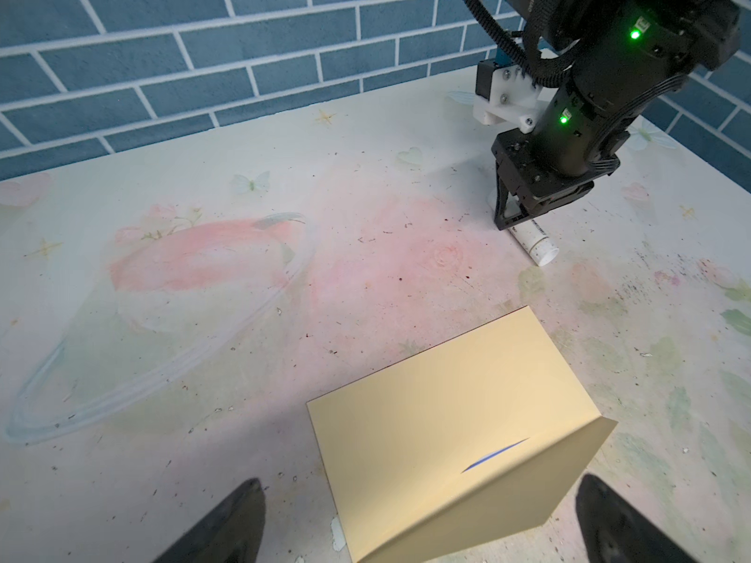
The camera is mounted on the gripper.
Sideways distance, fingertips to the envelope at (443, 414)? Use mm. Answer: 23 mm right.
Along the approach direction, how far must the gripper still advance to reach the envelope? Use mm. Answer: 133 mm.
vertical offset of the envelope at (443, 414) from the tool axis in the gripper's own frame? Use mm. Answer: 102 mm down.
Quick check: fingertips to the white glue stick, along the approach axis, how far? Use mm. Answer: 263 mm.
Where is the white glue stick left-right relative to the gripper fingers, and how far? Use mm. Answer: 128 mm right.
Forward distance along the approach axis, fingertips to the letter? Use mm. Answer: 111 mm.
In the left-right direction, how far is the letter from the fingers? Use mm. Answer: 63 mm right.
